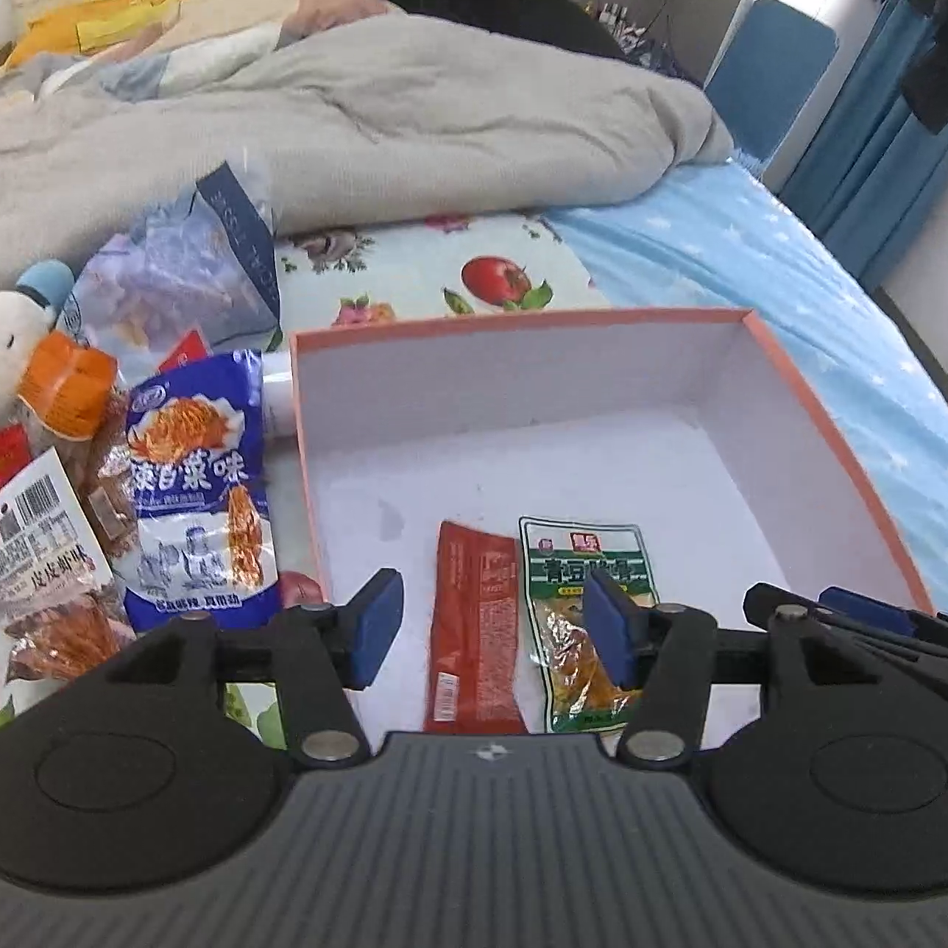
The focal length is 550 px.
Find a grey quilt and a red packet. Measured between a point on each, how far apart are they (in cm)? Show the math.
Grey quilt: pixel (363, 117), depth ≈ 57.1 cm
Red packet: pixel (474, 625), depth ≈ 31.3 cm
Difference in the image plane ≈ 53.3 cm
Depth difference = 57.1 − 31.3 = 25.8 cm
Distance = √(difference in the image plane² + depth difference²) = √(53.3² + 25.8²) = 59.2 cm
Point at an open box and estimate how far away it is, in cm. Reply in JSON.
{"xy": [753, 445], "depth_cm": 40.7}
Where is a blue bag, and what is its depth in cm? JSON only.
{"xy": [202, 500], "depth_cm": 30.3}
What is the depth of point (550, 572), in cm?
34.3
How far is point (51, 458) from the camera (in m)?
0.28
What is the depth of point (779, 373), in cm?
36.4
